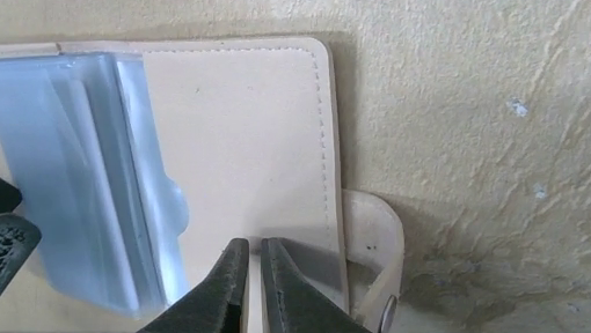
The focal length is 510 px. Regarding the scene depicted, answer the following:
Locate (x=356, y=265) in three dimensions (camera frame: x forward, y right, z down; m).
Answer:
(0.142, 0.017, 0.028)

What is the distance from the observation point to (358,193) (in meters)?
0.134

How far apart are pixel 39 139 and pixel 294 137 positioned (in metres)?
0.102

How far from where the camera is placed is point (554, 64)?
0.105 metres

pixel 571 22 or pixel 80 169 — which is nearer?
pixel 571 22

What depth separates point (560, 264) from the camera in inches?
4.60

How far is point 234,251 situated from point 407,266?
0.047 m

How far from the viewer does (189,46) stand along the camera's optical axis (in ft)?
0.470

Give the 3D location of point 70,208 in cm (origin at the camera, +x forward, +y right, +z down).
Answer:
(18.3, -8.5, 1.6)

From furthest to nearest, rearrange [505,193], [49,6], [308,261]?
1. [49,6]
2. [308,261]
3. [505,193]

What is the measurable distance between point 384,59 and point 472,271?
57 mm

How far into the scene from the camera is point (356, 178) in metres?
0.134

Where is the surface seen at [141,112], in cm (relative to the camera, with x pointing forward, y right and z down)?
(15.7, -4.9, -1.7)

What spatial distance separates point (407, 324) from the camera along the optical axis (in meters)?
0.142

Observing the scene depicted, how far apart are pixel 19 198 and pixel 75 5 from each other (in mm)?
82

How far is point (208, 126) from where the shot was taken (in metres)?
0.146

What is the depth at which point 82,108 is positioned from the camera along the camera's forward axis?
161 millimetres

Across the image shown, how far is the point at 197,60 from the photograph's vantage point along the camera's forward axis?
0.141 meters

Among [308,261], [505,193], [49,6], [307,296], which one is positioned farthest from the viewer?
[49,6]

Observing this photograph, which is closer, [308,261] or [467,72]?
[467,72]

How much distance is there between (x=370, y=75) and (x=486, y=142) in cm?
3.1

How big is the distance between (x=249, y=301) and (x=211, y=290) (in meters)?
0.065
